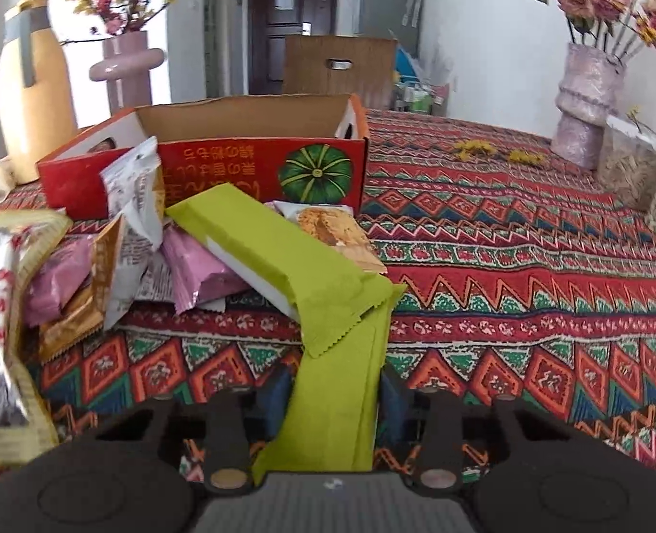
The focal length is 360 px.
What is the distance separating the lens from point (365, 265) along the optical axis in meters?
0.220

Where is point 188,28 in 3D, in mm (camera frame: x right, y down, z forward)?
(-1248, -2141, 2486)

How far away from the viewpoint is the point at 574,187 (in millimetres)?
427

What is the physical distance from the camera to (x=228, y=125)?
46.1 cm

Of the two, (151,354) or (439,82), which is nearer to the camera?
(151,354)

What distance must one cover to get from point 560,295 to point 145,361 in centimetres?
28.0

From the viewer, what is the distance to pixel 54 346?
160mm

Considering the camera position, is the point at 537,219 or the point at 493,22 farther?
the point at 493,22

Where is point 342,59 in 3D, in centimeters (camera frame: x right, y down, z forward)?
(4.8, -73.0, 110.3)

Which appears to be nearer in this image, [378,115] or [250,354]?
[250,354]

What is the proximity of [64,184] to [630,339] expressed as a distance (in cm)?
50.5

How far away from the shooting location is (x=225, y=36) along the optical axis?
3.158m

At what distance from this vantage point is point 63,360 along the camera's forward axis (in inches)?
6.48

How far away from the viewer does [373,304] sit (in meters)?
0.156

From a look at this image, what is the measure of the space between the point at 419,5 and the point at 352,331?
3.226 metres

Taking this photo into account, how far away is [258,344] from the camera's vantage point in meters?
0.186

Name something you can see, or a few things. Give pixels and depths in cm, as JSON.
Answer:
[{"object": "red carton", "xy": [219, 170], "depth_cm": 27.1}, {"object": "patterned bench", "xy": [549, 279], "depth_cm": 23.7}]

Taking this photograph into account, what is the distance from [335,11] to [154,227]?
4.929 meters
